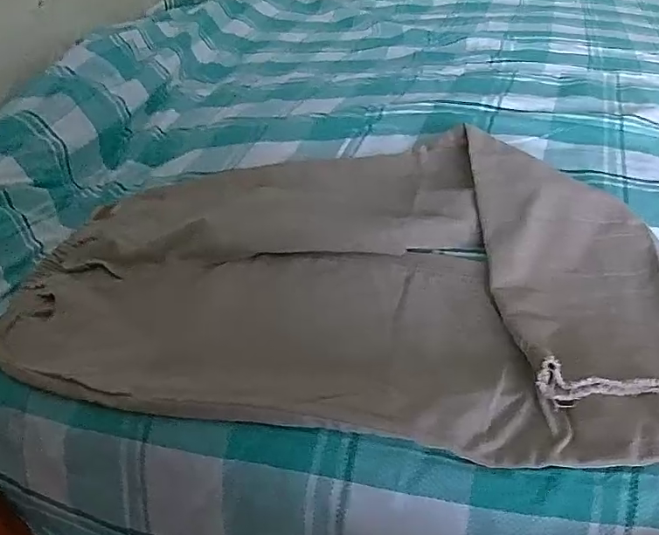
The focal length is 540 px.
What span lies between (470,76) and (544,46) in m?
0.240

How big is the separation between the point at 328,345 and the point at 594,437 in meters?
0.220

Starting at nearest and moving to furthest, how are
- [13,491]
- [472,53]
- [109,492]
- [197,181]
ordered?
[109,492], [13,491], [197,181], [472,53]

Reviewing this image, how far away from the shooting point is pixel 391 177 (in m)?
0.623

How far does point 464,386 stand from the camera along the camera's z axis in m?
0.340

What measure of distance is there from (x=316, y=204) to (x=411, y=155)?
0.142 m

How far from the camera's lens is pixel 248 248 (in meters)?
0.564

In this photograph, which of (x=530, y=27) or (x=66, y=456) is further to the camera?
(x=530, y=27)

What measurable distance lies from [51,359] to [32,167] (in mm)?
472

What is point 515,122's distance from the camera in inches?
27.08

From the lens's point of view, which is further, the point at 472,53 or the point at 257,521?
the point at 472,53

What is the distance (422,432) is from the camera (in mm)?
307

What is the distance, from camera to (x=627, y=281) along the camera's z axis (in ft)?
1.285

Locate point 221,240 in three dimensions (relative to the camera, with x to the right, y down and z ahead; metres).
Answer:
(-0.117, -0.032, 0.576)

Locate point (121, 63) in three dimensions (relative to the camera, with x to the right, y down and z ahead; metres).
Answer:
(-0.460, -0.452, 1.038)

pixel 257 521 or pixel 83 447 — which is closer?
pixel 257 521

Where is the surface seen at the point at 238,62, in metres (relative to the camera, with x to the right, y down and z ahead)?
(-0.240, -0.501, 1.232)

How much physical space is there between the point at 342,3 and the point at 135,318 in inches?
53.10

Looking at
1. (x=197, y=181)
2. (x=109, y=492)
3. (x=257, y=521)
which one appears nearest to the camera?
(x=257, y=521)

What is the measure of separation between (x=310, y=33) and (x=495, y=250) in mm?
1111

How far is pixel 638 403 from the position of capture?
0.286 metres

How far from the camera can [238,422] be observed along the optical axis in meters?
0.357

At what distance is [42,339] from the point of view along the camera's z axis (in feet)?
1.636
